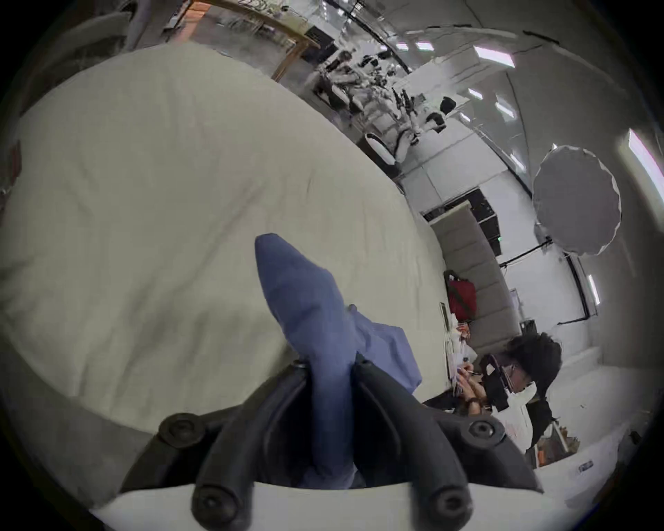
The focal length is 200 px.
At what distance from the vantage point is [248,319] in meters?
0.221

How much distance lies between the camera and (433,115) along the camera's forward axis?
1723mm

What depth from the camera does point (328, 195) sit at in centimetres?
47.9

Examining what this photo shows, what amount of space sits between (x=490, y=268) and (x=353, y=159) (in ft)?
3.307

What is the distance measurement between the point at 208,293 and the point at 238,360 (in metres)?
0.084

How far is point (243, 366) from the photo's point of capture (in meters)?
0.193

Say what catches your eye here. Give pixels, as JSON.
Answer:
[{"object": "blue cloth", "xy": [304, 305]}]

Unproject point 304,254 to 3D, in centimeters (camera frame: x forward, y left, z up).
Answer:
(33.6, 4.8, 2.1)

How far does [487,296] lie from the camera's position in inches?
35.81

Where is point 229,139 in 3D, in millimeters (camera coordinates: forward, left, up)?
(310, 207, 256)

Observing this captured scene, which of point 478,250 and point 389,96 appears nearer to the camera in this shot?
point 478,250

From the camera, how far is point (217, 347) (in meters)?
0.181

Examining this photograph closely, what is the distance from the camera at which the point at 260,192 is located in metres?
0.319

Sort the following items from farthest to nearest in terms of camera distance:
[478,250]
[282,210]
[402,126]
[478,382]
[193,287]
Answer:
[402,126] → [478,250] → [478,382] → [282,210] → [193,287]

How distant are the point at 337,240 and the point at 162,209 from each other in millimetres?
331

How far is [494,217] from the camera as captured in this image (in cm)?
331.8

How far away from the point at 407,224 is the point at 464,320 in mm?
617

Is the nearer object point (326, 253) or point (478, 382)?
point (326, 253)
